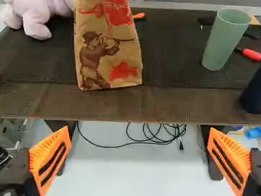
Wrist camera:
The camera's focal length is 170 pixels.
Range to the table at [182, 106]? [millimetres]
471 mm.
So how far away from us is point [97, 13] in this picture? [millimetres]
316 mm.
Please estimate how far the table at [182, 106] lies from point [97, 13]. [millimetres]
311 mm.
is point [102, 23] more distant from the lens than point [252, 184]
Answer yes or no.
Yes.
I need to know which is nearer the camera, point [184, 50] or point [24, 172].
Point [24, 172].
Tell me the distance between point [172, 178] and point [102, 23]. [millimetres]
905 mm.
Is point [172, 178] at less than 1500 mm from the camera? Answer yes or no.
Yes.
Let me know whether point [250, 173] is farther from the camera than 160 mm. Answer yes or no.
No.
